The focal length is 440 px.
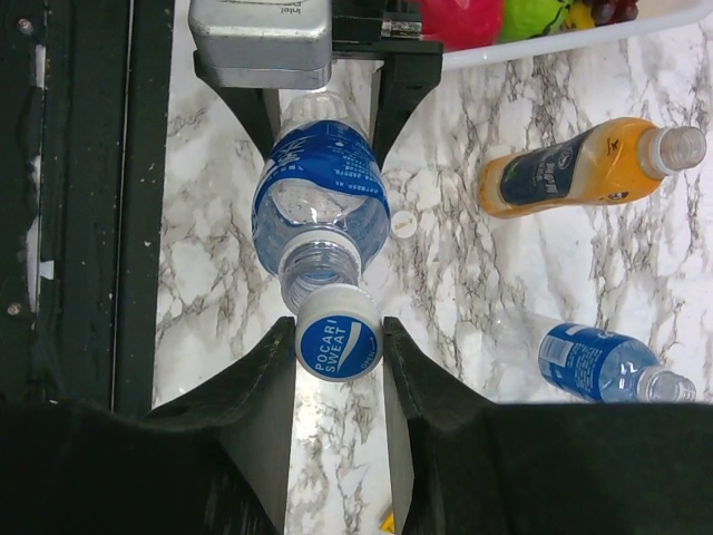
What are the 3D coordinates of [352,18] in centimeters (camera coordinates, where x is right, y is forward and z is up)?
(-0.2, 12.9, 7.4)

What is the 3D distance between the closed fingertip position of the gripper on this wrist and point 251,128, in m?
0.14

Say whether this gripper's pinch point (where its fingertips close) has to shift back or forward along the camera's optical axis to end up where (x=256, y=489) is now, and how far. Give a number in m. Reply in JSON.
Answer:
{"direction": "back", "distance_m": 0.076}

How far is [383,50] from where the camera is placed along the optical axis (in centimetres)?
17.9

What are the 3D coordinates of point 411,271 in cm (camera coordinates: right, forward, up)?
(5.5, 46.2, -0.2)

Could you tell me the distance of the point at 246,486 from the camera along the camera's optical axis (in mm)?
67

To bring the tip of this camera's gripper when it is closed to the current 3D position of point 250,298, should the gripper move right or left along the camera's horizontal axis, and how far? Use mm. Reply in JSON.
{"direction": "left", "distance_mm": 99}

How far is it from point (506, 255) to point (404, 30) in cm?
34.9

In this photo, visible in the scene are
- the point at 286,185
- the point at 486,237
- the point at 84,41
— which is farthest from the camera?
the point at 486,237

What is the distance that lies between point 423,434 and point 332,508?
0.47 meters

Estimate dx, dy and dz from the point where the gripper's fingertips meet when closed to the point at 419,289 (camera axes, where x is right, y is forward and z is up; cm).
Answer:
(7.0, 31.6, -0.1)

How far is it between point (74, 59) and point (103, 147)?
78 mm

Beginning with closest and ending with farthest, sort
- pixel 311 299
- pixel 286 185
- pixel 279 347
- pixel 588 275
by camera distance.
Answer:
pixel 279 347, pixel 311 299, pixel 286 185, pixel 588 275

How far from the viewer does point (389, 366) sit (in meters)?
0.10

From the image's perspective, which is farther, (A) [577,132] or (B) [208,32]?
(A) [577,132]

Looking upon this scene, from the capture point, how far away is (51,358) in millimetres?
382

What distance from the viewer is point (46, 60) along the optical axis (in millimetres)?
370

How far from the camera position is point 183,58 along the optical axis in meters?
0.40

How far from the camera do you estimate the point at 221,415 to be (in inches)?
2.80

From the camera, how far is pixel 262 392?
85mm

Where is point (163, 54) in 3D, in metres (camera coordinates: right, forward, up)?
(-0.180, 0.397, 0.198)

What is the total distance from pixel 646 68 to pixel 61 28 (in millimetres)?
627

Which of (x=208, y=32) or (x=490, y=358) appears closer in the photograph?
(x=208, y=32)

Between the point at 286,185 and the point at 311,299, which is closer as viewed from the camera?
the point at 311,299

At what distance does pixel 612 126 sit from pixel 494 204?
145mm

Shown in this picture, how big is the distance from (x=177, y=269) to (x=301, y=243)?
0.29m

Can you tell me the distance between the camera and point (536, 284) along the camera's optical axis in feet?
1.64
